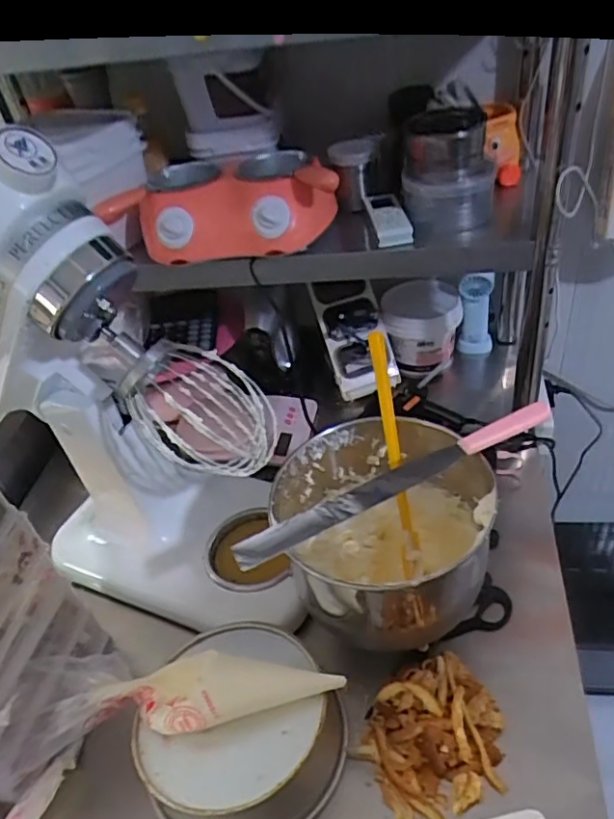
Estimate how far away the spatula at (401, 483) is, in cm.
59.4
